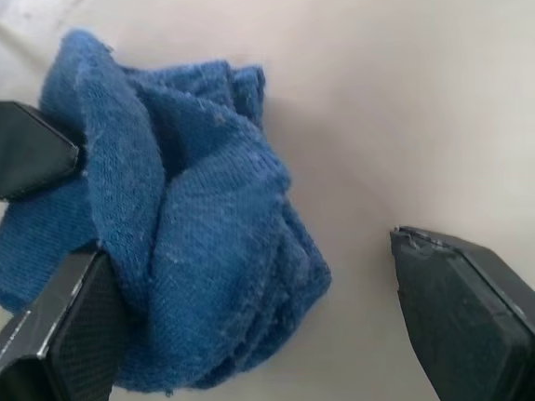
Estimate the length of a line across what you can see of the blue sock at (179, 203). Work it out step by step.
True span ≈ 9.2 cm
Edge pixels: (118, 386), (227, 63)
Span in the image = √((227 − 118)² + (386 − 63)²) = 341 px
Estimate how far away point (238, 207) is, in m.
0.080
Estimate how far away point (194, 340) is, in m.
0.076
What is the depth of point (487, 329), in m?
0.060
